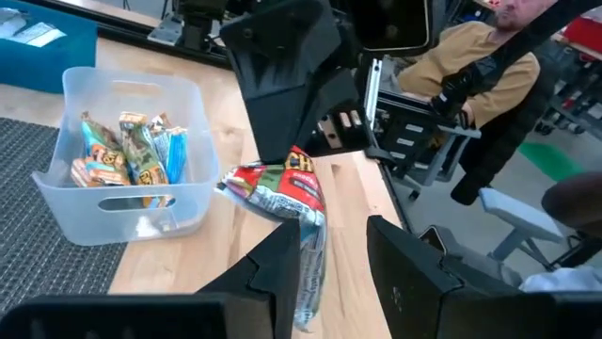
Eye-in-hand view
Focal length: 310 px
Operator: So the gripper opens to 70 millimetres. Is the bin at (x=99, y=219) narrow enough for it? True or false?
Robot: false
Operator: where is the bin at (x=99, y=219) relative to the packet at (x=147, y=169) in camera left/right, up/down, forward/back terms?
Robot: 8 millimetres left, 43 millimetres down and 63 millimetres back
